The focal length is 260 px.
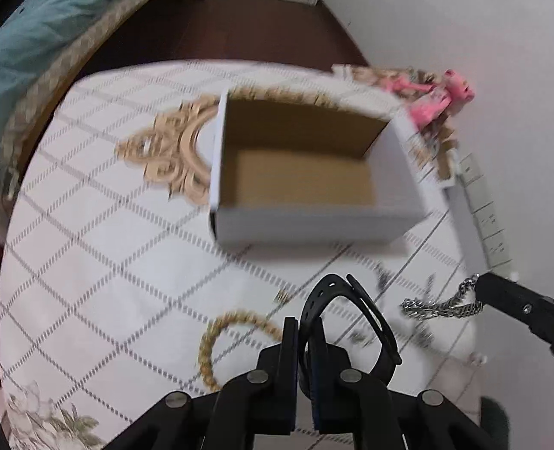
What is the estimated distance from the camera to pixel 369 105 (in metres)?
0.369

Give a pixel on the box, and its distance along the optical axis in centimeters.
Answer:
(314, 221), 20.1 centimeters

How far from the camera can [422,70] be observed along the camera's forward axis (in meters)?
0.764

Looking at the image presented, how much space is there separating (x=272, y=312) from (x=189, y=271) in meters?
0.080

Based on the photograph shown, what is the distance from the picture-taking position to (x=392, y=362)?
0.112 meters

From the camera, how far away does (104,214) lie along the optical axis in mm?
220

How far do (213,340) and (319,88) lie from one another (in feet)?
1.186

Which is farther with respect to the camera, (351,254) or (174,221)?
(351,254)

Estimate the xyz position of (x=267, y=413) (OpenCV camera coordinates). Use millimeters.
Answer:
(-4, 54, 62)

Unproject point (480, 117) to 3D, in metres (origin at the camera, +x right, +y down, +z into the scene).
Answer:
(0.604, -0.357, 0.576)

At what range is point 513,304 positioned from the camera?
9.6 cm

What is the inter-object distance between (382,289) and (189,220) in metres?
0.198

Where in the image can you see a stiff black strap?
(367,311)

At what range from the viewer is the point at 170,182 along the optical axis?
0.248m

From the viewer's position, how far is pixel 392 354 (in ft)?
0.364

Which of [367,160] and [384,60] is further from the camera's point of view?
[384,60]

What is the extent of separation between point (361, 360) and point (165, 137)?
0.310m

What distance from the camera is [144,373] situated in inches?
6.73

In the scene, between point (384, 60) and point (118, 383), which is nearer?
point (118, 383)
